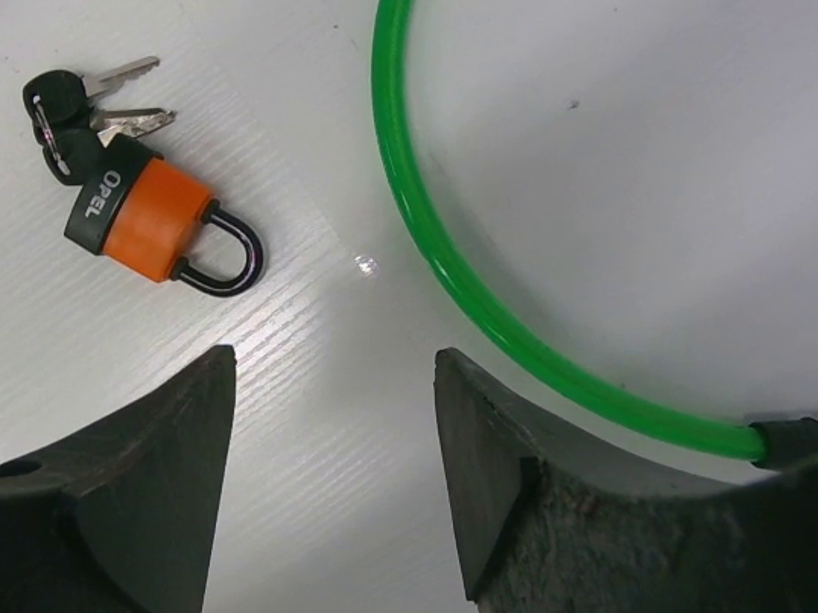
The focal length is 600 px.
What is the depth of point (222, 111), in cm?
23.8
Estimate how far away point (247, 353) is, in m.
0.243
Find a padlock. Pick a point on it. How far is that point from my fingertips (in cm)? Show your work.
Where the fingertips would meet: at (334, 362), depth ≈ 14.9 cm
Padlock: at (140, 209), depth ≈ 22.0 cm
Ahead = object depth - fingertip depth = 22.0 - 14.9 = 7.1 cm
Right of the fingertips ≈ -7.2 cm
Down from the fingertips ≈ -4.8 cm
Total distance = sqrt(ahead^2 + right^2 + down^2) = sqrt(7.1^2 + (-7.2)^2 + (-4.8)^2) = 11.2 cm
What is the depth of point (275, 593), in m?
0.248
